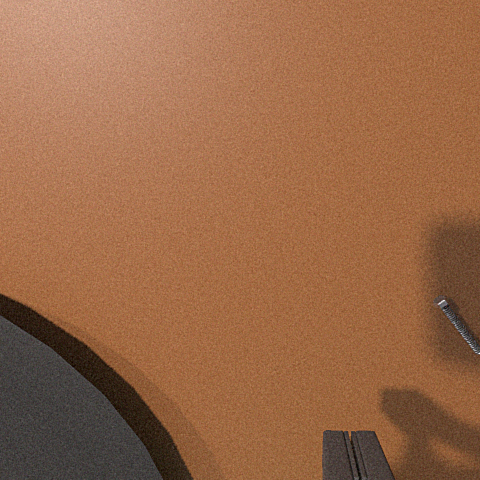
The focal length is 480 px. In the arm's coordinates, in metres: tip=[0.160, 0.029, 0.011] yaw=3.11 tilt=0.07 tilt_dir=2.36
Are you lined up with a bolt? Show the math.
Bolt: at (456, 322)
Spot straight below the gripper: (315, 329)
Gap right in the image ≈ 0.050 m
Gap up in the image ≈ 0.004 m
Image right, in the arm's axes = (cos(yaw), sin(yaw)) = (cos(3.11), sin(3.11)) = (-1.000, 0.032)
Image up, in the arm's axes = (-sin(yaw), cos(yaw)) = (-0.032, -1.000)
Move = gap right × image right + gap up × image up = 0.050 × (-1.000, 0.032) + 0.004 × (-0.032, -1.000) = (-0.050, -0.002) m
Goal = tip + move = (0.160, 0.029) + (-0.050, -0.002) = (0.110, 0.027) m
Distance to move = √((-0.050)² + (-0.002)²) = 0.050 m
Lined up (within 0.02 m)? 0.050 ≥ 0.02, so no
